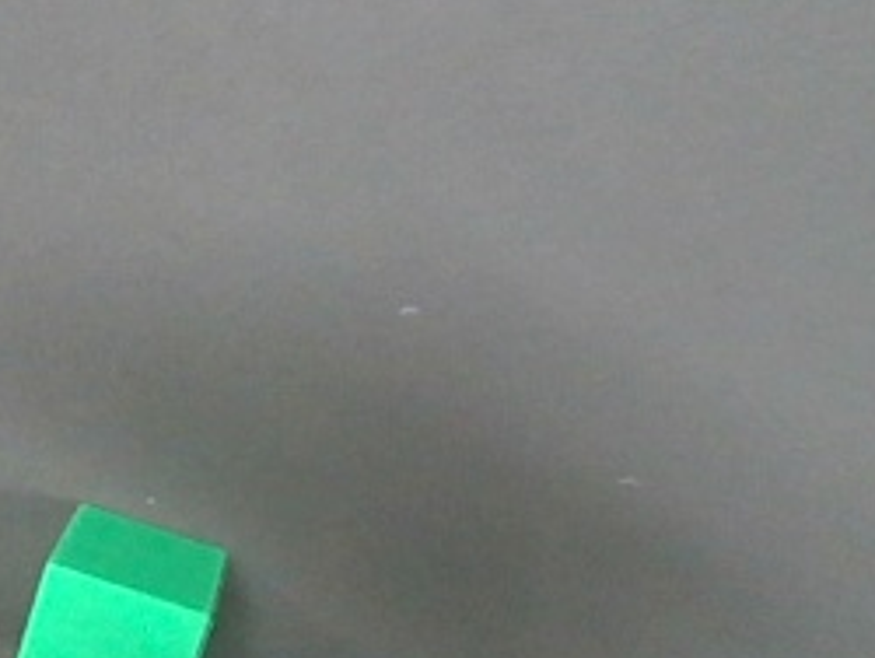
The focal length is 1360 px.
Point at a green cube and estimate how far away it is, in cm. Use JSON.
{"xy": [127, 596], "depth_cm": 27.3}
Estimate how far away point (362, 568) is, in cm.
30.7
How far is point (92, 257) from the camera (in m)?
0.293
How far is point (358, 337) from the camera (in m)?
0.295
